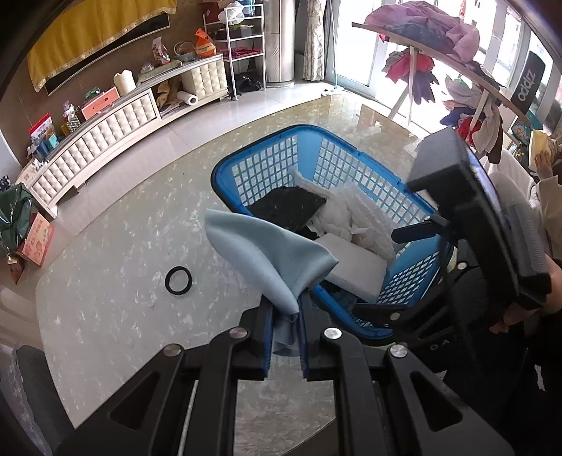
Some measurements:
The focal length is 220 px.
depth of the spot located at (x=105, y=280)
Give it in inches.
I'd estimate 11.5 inches.
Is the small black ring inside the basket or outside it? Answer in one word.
Outside
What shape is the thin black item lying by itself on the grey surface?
A round ring
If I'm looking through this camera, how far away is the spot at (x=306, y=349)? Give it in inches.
Close to 2.8 inches.
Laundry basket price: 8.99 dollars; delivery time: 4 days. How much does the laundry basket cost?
The laundry basket costs 8.99 dollars.
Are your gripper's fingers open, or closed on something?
Closed on a cloth
